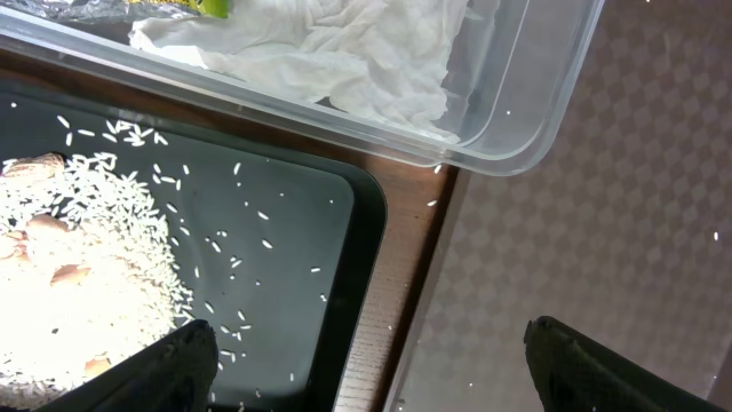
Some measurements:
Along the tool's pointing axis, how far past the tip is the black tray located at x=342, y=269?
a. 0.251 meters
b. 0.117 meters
b
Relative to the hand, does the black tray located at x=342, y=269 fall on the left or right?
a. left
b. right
a
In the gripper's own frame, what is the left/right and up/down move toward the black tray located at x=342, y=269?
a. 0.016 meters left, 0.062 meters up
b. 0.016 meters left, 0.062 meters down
b
